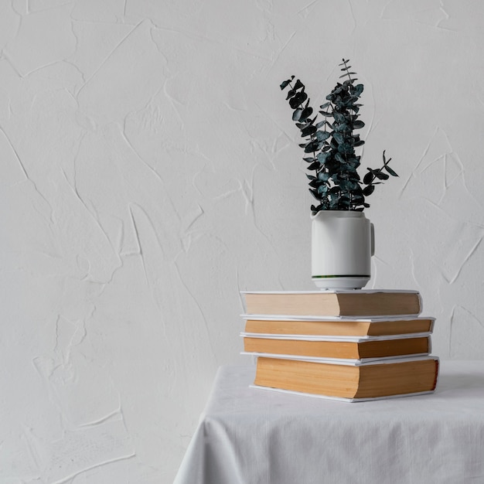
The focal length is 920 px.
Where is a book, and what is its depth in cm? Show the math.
Position in the image: (336, 325)
Opposite edges: (245, 324), (432, 327)
Apparent size = sqrt((432 - 245)**2 + (327 - 324)**2) = 187 px
True size ~ 23.6 cm
Depth = focal length * true size / apparent size = 920 * 23.6 / 187 = 116.1 cm
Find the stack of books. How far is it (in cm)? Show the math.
Position in the image: (341, 342)
Opposite edges: (240, 333), (437, 358)
Apparent size = sqrt((437 - 240)**2 + (358 - 333)**2) = 199 px
True size ~ 24.9 cm
Depth = focal length * true size / apparent size = 920 * 24.9 / 199 = 115.1 cm
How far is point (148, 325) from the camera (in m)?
1.552
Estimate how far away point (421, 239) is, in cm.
155.4
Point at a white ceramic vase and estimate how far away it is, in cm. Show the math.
Position in the image: (341, 249)
Opposite edges: (341, 288), (342, 210)
Apparent size = sqrt((342 - 341)**2 + (288 - 210)**2) = 78 px
True size ~ 10.2 cm
Depth = focal length * true size / apparent size = 920 * 10.2 / 78 = 120.3 cm
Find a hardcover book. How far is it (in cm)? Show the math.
Position in the image: (333, 302)
Opposite edges: (245, 302), (421, 304)
Apparent size = sqrt((421 - 245)**2 + (304 - 302)**2) = 176 px
True size ~ 22.3 cm
Depth = focal length * true size / apparent size = 920 * 22.3 / 176 = 116.6 cm
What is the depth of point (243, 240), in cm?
156.1
